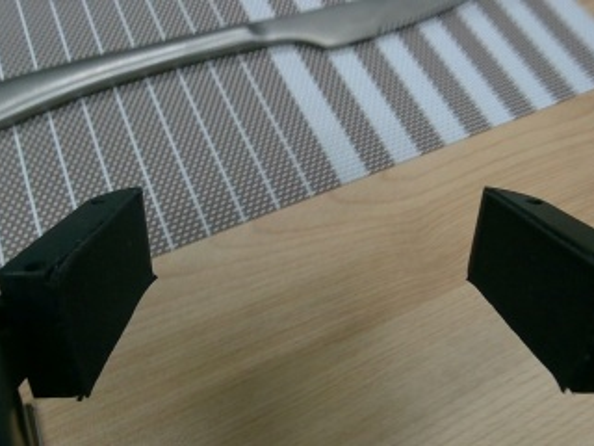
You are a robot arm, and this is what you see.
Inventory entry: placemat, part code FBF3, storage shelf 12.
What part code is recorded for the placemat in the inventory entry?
The part code recorded for the placemat is FBF3.
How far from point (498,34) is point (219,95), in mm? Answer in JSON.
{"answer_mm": 129}
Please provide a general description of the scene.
A metal knife lies on a grey and white striped woven placemat, which rests on a light wooden surface. Two black gripper jaws are visible at the left and right sides of the view, with the wooden surface between them.
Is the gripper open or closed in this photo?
The gripper is open, with its two jaws held well apart.
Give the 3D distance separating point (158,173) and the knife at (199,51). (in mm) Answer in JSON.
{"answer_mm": 55}
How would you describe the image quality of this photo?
The image is somewhat soft and grainy, although the main objects remain clearly recognisable.
